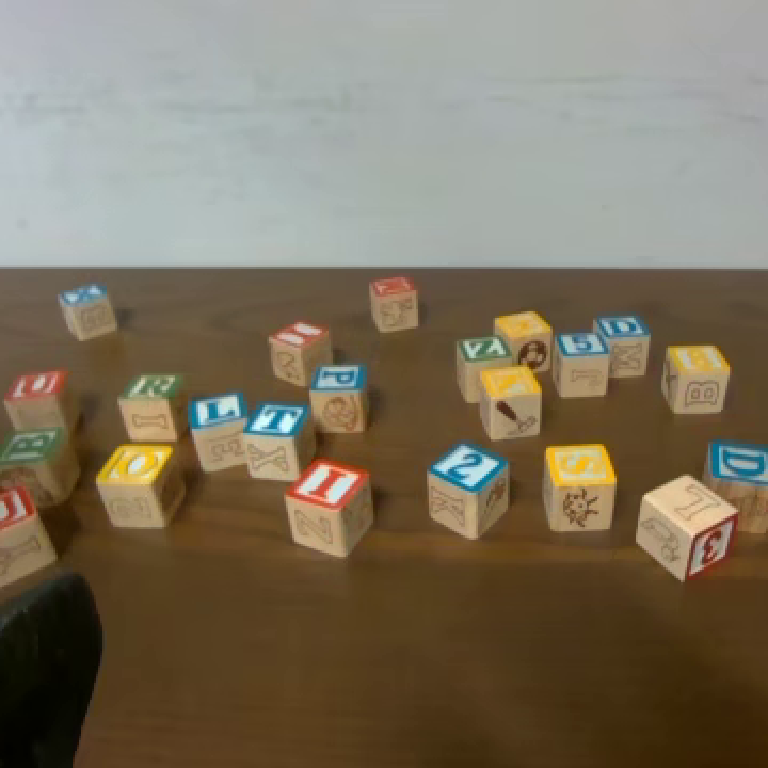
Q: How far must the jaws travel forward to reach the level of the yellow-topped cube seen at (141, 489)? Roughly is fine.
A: 209 millimetres.
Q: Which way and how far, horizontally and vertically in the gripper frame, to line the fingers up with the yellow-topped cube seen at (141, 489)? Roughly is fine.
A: 146 millimetres left, 115 millimetres down.
